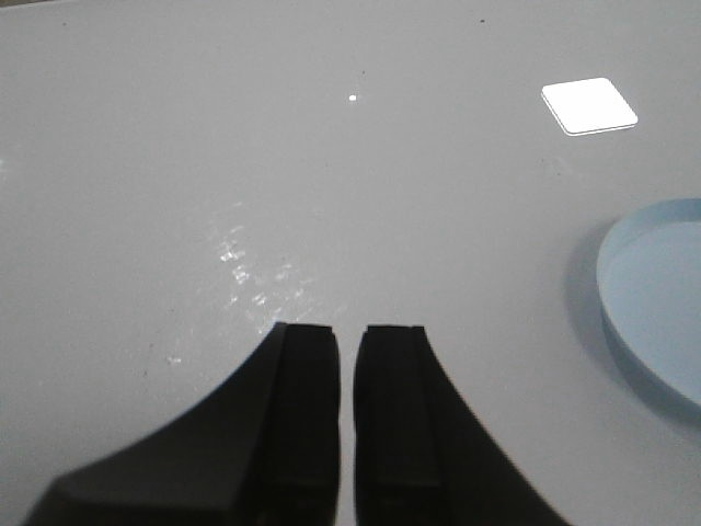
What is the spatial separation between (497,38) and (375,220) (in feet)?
0.96

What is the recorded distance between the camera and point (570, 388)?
34.2 cm

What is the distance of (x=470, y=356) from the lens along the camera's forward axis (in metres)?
0.36

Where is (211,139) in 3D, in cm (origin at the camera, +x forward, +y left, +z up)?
(50.7, 13.1, 9.3)

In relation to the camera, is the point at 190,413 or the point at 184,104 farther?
the point at 184,104

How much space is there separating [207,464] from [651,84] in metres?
0.58

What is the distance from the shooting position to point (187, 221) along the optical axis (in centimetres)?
44.3

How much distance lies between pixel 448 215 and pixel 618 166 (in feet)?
0.52

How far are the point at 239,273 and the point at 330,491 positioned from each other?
34.5 cm

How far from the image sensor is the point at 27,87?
572 millimetres

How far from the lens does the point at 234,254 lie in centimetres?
41.9

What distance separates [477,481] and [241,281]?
34.6 centimetres

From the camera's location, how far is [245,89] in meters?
0.56

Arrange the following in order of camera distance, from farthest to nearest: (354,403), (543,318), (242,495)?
(543,318) > (354,403) > (242,495)

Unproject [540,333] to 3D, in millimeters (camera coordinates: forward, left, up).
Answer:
(366, -128, -64)

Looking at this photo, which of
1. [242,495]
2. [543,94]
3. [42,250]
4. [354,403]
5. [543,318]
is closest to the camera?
[242,495]

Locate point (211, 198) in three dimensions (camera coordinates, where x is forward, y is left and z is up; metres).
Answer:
(0.458, 0.119, 0.034)

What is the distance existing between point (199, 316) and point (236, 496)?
0.34m

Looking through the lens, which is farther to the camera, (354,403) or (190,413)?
(354,403)

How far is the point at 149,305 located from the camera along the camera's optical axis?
392mm

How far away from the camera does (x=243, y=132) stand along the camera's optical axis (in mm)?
512

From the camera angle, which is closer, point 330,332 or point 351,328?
point 330,332

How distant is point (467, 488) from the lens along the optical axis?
69mm
